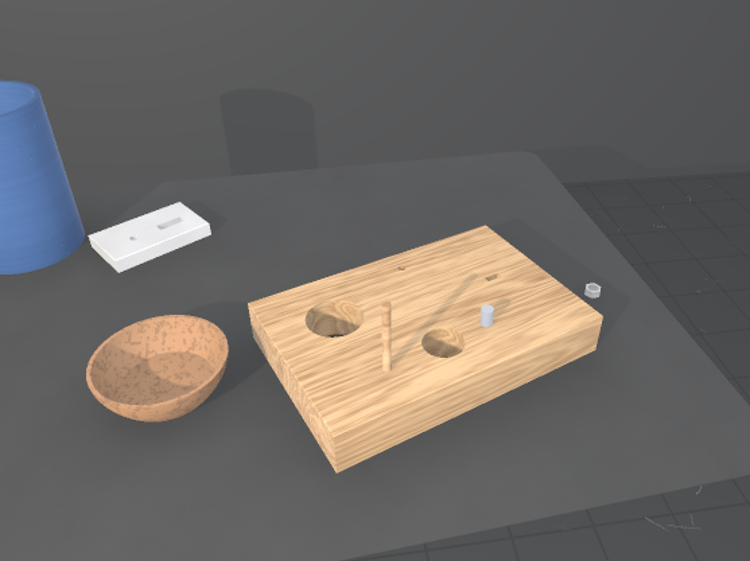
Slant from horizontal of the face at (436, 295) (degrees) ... 0 deg
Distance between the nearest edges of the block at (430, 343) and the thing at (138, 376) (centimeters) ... 1.9 centimeters
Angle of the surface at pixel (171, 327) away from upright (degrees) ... 18 deg
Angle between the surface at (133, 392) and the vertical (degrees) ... 90 deg
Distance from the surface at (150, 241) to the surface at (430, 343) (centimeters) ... 22.5 centimeters
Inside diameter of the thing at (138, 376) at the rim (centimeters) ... 6.7 centimeters
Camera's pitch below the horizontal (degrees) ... 37 deg
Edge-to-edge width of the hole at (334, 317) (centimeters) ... 3.3 centimeters
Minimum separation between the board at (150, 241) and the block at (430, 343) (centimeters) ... 11.9 centimeters
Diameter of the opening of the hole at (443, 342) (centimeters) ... 2.4 centimeters
